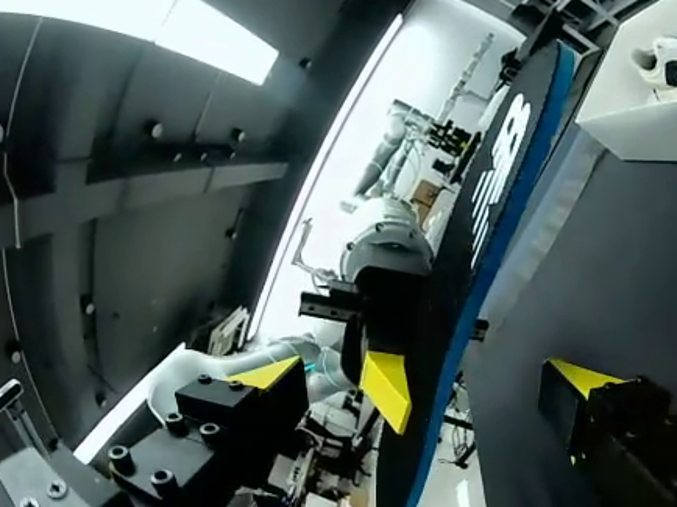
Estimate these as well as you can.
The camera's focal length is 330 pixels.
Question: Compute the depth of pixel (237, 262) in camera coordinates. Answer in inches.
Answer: Roughly 216.0 inches.

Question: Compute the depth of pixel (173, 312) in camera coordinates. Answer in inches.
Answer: Roughly 174.3 inches.

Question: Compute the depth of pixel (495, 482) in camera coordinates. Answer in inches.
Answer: Roughly 16.9 inches.

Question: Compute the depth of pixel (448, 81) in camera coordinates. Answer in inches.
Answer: Roughly 156.2 inches.

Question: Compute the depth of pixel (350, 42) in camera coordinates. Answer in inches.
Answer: Roughly 160.7 inches.

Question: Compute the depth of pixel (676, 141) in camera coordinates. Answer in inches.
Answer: Roughly 9.9 inches.

